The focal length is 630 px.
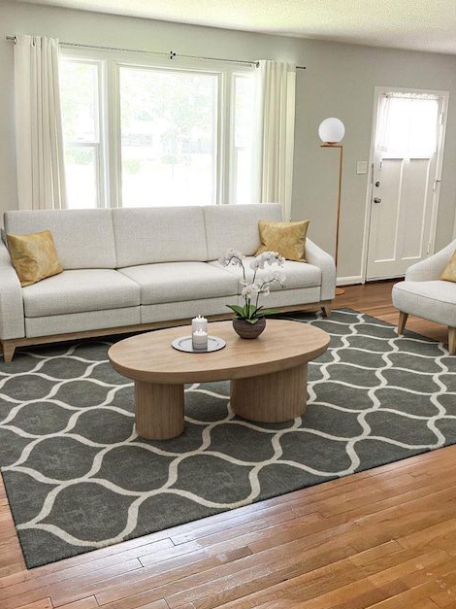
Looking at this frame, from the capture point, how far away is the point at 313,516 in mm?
2593

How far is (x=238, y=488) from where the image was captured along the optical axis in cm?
280

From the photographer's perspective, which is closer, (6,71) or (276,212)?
(6,71)

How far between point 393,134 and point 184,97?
2477mm

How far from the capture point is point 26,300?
432 centimetres

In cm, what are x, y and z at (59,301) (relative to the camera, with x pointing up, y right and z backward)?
(2, -117, -440)

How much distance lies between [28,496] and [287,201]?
4202mm

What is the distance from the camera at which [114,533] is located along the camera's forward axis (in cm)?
248

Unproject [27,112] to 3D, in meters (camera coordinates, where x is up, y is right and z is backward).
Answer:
(1.50, -1.57, -4.92)

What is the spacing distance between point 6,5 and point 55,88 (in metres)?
0.69

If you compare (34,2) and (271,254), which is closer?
(271,254)

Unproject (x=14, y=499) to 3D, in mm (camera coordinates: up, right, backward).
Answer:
(-817, -896, -2697)

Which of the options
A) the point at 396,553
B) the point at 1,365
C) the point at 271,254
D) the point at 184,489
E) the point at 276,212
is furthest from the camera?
the point at 276,212

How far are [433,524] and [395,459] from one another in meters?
0.55

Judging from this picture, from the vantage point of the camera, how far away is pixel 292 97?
5.99m

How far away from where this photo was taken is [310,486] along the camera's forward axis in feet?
9.27

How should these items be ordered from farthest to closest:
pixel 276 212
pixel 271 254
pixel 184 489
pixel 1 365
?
pixel 276 212 > pixel 1 365 > pixel 271 254 > pixel 184 489

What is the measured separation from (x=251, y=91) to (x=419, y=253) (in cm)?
284

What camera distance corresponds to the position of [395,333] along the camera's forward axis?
5.07 meters

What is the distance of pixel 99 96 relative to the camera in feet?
17.5

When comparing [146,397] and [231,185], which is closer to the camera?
[146,397]

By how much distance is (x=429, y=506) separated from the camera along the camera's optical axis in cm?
266

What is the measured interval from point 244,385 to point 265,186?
305 centimetres
